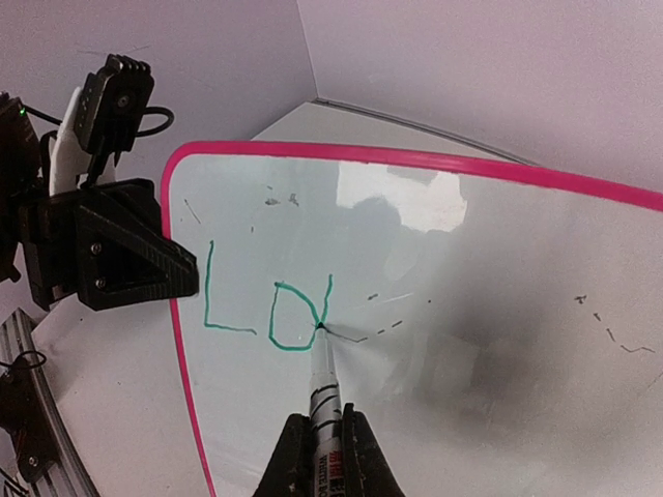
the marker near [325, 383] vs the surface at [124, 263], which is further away The surface at [124, 263] sits farther back.
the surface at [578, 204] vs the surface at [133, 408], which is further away The surface at [133, 408] sits farther back.
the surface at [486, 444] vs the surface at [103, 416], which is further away The surface at [103, 416] sits farther back.
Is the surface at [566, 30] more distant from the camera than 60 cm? No
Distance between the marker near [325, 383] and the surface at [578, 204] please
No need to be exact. The distance is about 10 cm.
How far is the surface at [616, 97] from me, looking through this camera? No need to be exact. The surface at [616, 97] sits about 34 cm away.
